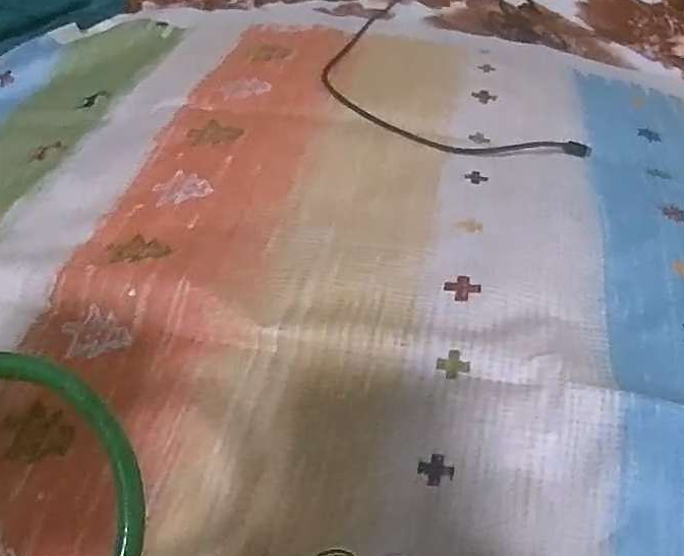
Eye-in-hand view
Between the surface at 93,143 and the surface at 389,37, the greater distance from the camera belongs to the surface at 389,37.
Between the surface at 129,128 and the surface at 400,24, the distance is 30 centimetres.
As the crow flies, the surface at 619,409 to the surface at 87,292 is 29 centimetres.
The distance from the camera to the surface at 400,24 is 61 centimetres.
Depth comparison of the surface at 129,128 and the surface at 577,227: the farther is the surface at 129,128.
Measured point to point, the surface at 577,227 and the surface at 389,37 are 31 centimetres apart.
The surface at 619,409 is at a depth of 28 centimetres.
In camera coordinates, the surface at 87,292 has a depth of 34 centimetres.
